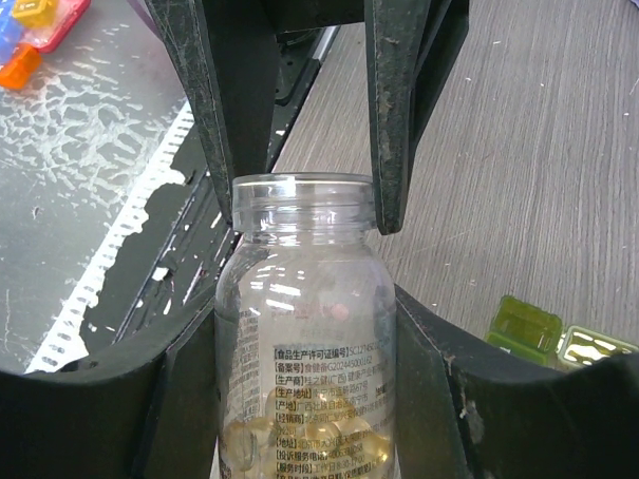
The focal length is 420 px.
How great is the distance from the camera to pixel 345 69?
1.436 ft

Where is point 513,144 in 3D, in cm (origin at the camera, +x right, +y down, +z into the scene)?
(16.9, -8.3, 36.3)

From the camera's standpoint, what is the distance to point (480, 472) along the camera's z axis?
6.5 centimetres

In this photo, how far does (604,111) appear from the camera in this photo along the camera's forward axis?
36.3 cm

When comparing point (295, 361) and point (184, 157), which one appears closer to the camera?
point (295, 361)

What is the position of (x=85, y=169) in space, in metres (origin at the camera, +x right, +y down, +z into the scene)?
(-0.248, -0.074, 0.432)

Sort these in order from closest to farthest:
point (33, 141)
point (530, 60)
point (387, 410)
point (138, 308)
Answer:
point (387, 410) → point (138, 308) → point (530, 60) → point (33, 141)

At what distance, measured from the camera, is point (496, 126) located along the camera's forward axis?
1.228ft

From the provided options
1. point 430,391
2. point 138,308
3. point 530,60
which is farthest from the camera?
point 530,60

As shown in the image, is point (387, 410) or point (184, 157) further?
point (184, 157)

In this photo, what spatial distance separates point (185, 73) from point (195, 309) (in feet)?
0.206

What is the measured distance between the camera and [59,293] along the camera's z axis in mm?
369

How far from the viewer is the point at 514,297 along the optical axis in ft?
1.003

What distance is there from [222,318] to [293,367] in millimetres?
25

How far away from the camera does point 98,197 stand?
16.19 inches

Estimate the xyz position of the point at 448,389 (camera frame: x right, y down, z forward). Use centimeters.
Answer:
(2.2, 2.6, 7.2)

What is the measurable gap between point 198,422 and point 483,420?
0.237 feet

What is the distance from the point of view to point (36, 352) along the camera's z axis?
34.7cm

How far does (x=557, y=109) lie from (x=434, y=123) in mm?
107

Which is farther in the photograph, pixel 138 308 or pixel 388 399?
pixel 138 308

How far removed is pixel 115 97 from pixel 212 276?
0.891 ft

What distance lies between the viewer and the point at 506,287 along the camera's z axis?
1.016 ft

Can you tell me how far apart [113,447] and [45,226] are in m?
0.424
